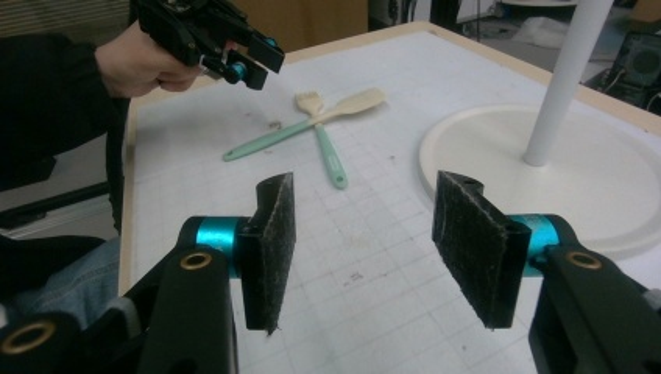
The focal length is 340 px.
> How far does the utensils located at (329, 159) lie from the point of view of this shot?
345 millimetres
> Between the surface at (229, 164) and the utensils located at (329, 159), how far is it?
112 millimetres
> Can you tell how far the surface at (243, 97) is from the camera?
490 millimetres
